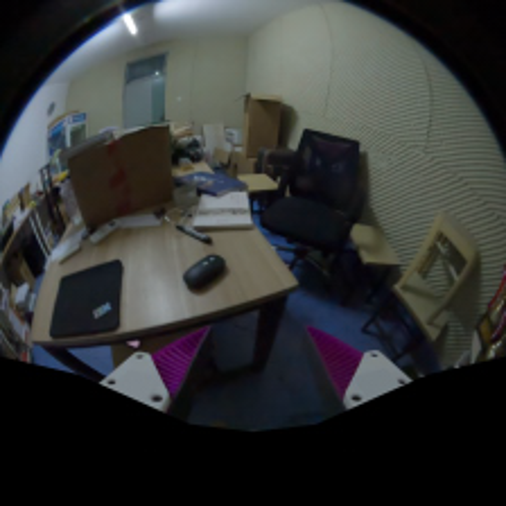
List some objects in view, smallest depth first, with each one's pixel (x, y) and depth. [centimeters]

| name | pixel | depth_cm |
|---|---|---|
| black computer mouse | [211, 267] | 41.3 |
| brown cardboard box | [129, 172] | 55.7 |
| open notebook | [229, 211] | 62.3 |
| wooden stool | [369, 242] | 107.2 |
| black office chair | [321, 195] | 134.3 |
| wooden stool | [260, 186] | 157.2 |
| brown cardboard box | [260, 111] | 176.3 |
| brown cardboard box | [240, 166] | 237.2 |
| brown cardboard box | [220, 156] | 274.1 |

